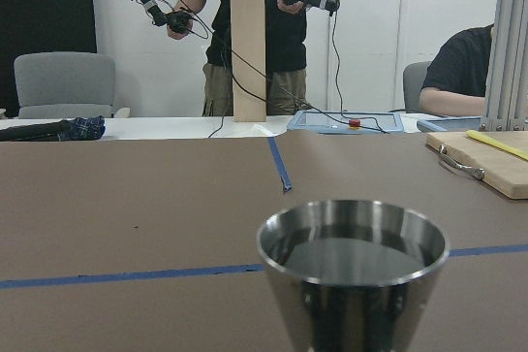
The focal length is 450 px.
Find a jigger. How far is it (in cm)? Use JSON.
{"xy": [352, 266], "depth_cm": 20.4}
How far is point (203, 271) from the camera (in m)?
0.33
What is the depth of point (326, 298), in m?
0.15
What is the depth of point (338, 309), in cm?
15.2
